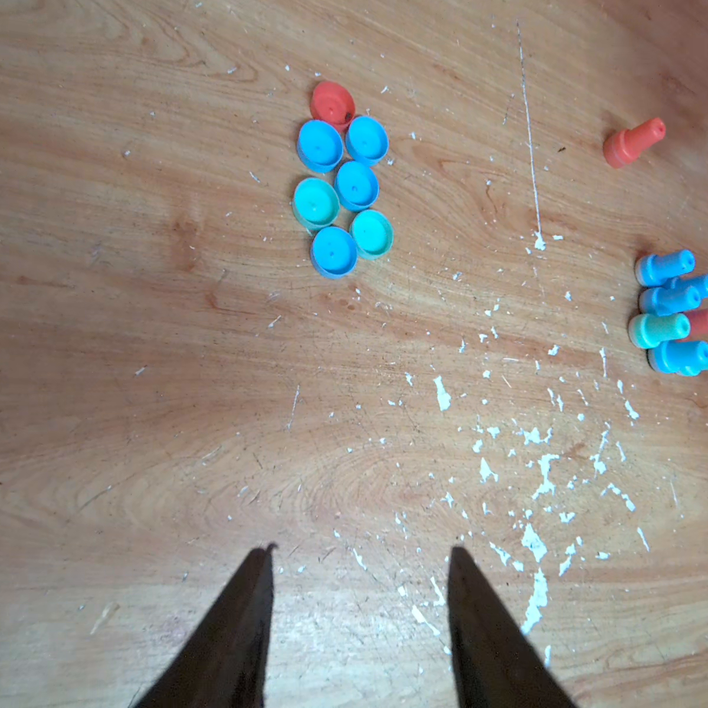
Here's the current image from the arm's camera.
- Sliding the orange cap @ 626,143 away from the red cap @ 331,101? Push it left or right, as the camera sees it?
- Right.
- If the camera rolled a full turn around its lens axis, which side of the image would the orange cap @ 626,143 be on, left or right?
- Right.
- If you convert top-origin pixel y to y-up coordinates using y' = height - y, which has the smaller y', the blue cap @ 331,249 or the red cap @ 331,101?
- The blue cap.
